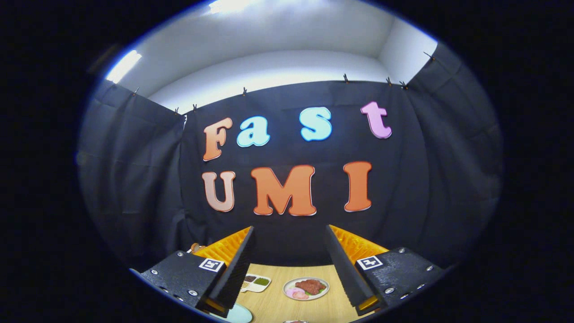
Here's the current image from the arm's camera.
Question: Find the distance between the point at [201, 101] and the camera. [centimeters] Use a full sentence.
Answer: The depth of the point at [201, 101] is 122.7cm.

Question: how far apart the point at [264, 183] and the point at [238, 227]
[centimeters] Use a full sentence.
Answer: From the point at [264, 183] to the point at [238, 227] it is 36.9cm.

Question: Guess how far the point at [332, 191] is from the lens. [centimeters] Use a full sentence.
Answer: The range from the camera to the point at [332, 191] is 72.8cm.

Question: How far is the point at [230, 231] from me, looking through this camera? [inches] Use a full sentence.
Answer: In camera coordinates, the point at [230, 231] has a depth of 31.9in.

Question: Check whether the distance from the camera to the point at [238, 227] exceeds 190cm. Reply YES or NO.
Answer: NO

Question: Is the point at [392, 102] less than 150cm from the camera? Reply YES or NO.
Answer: YES

